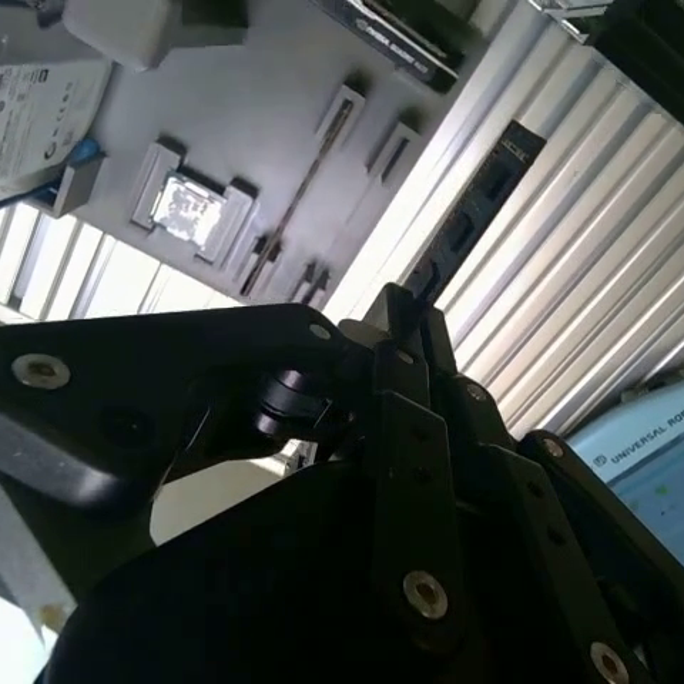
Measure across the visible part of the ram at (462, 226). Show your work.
True span ~ 4.8 cm
Edges: (418, 292), (528, 131)
Apparent span = sqrt((528 - 418)**2 + (292 - 131)**2) = 195 px
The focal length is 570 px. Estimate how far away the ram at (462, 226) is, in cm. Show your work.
Distance from the camera = focal length * true span / apparent span = 570 * 4.8 / 195 = 14.0 cm
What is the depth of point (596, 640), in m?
0.065
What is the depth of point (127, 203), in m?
0.339
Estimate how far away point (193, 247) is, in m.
0.352
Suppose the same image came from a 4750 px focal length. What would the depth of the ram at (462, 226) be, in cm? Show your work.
Distance from the camera = focal length * true span / apparent span = 4750 * 4.8 / 195 = 116.9 cm
